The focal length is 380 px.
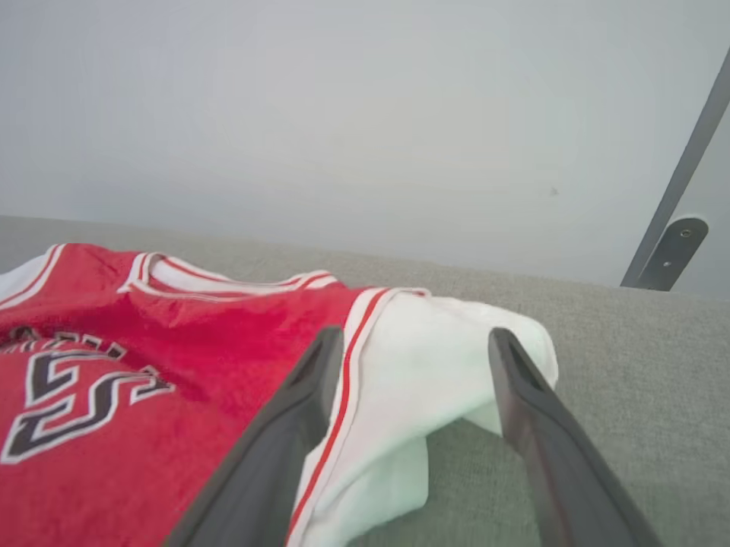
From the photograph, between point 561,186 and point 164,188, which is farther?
point 164,188

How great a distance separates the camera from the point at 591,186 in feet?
1.179

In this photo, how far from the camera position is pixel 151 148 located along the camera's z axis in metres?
0.459

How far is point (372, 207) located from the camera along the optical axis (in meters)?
0.444

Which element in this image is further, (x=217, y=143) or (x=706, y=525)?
(x=217, y=143)

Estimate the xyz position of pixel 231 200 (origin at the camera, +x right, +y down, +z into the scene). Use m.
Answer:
(-0.164, -0.091, 0.487)

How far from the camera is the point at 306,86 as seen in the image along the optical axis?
0.361 meters

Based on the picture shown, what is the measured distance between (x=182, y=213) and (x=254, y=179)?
13.1 centimetres

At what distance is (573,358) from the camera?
0.740 ft

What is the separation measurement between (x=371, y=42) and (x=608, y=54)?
195 millimetres

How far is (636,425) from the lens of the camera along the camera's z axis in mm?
190

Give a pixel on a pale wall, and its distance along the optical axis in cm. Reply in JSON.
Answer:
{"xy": [306, 115], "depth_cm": 38.2}

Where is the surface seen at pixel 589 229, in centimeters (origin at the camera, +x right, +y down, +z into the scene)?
(25.2, -4.9, 39.6)

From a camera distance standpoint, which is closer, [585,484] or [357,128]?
[585,484]

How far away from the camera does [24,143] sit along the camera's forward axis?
501 millimetres

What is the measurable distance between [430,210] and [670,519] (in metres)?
0.337

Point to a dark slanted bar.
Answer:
(693,152)

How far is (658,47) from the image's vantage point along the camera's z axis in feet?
0.874

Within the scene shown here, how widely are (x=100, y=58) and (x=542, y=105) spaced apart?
0.433m
